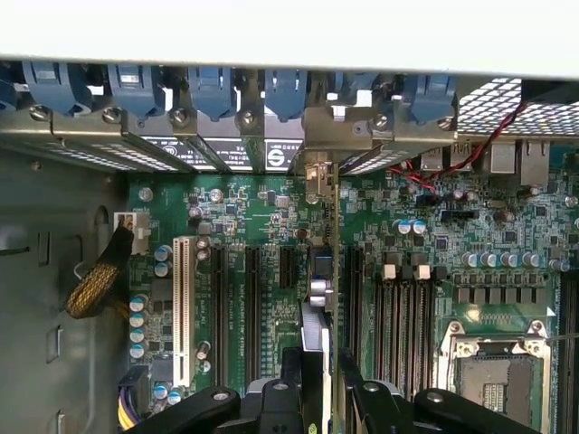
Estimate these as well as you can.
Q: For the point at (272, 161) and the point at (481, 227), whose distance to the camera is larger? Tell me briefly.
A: The point at (481, 227), by depth.
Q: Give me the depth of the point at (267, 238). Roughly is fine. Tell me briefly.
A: 218 millimeters.
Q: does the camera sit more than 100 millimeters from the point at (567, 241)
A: yes
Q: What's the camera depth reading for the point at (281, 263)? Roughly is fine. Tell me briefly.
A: The camera is 216 millimeters from the point at (281, 263).
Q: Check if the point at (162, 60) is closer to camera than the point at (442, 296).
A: yes
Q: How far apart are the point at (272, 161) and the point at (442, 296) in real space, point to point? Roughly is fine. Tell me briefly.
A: ~141 millimeters
